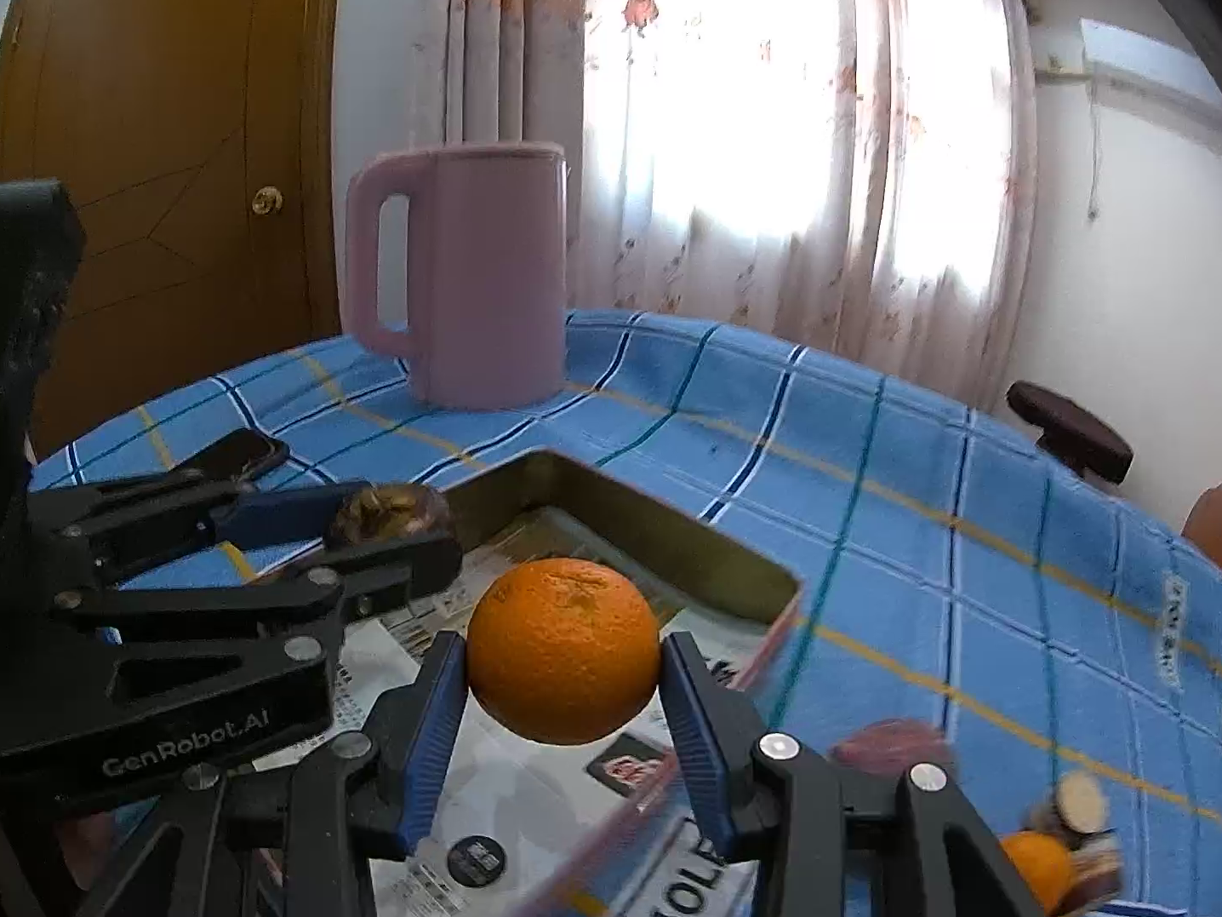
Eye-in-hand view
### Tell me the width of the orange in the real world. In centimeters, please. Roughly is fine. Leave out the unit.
4

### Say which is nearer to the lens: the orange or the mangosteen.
orange

